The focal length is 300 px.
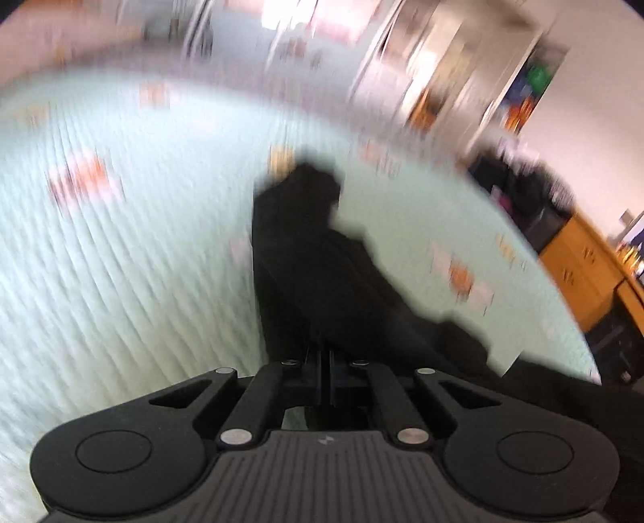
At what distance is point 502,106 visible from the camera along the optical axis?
6.988 ft

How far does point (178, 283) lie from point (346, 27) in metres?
2.437

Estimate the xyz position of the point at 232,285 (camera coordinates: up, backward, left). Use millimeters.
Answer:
(-8, -275, 87)

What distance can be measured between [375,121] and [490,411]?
1.305 m

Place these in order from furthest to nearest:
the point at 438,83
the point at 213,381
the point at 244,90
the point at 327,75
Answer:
the point at 438,83 > the point at 327,75 > the point at 244,90 > the point at 213,381

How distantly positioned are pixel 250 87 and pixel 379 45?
66.32 inches

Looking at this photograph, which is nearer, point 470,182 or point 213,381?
point 213,381

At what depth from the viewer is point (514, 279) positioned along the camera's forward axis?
22.17 inches

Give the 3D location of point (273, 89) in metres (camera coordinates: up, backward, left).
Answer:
(0.683, -0.931, 0.188)

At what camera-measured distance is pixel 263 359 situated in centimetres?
23.4

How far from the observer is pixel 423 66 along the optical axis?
2.599m

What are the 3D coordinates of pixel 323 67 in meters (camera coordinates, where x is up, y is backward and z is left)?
(1.662, -1.957, 0.011)

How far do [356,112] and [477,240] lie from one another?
0.826 m

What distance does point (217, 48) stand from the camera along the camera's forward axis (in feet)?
5.672

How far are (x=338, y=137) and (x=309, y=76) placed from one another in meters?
1.779

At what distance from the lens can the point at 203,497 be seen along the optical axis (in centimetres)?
4.0

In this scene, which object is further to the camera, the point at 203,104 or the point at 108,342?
the point at 203,104

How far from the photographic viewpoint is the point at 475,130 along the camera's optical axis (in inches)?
90.71

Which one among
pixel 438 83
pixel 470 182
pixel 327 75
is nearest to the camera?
pixel 470 182

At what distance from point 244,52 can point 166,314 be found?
2425mm

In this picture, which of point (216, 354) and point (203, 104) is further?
point (203, 104)

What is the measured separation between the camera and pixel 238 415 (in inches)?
2.67

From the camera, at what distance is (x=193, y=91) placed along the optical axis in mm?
647
